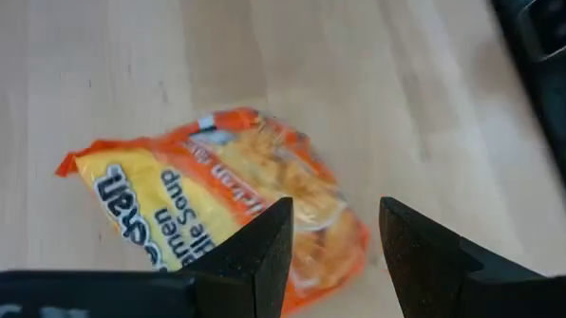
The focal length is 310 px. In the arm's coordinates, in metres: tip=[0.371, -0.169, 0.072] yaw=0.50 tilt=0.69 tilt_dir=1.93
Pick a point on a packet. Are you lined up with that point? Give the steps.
Packet: pixel (182, 184)
Going straight down, the gripper lands at: (316, 223)
Offset right in the image ≈ -0.065 m
Offset up in the image ≈ 0.016 m
Image right, in the arm's axes = (cos(yaw), sin(yaw)) = (cos(0.50), sin(0.50)) = (0.878, 0.479)
Image up, in the arm's axes = (-sin(yaw), cos(yaw)) = (-0.479, 0.878)
Move = offset right × image right + offset up × image up = -0.065 × (0.878, 0.479) + 0.016 × (-0.479, 0.878) = (-0.065, -0.017) m
Target = tip + move = (0.371, -0.169) + (-0.065, -0.017) = (0.306, -0.186) m
Length of the move = √((-0.065)² + (-0.017)²) = 0.067 m
Lined up (within 0.02 m)? 0.067 ≥ 0.02, so no
